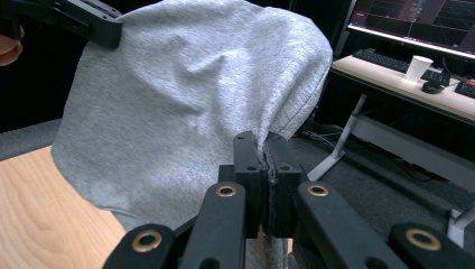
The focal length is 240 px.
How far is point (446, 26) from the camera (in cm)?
114.9
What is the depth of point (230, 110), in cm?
16.7
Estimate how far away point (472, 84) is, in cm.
109.3
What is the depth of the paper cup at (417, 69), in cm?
97.9
